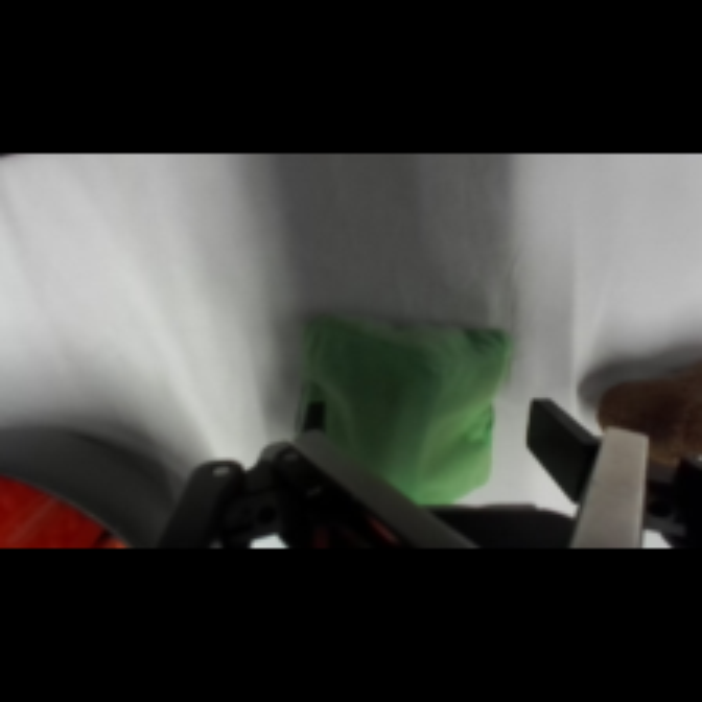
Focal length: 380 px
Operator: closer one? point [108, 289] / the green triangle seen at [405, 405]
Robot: It looks like the green triangle seen at [405, 405] is nearer.
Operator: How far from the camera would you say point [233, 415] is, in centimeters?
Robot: I'd estimate 18.9 centimeters.
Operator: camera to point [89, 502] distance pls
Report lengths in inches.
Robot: Somewhere near 5.3 inches.
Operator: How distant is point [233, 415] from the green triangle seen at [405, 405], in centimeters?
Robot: I'd say 9.3 centimeters.
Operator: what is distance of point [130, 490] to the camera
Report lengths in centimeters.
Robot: The depth is 16.7 centimeters.
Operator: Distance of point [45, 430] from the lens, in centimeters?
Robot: Approximately 18.3 centimeters.
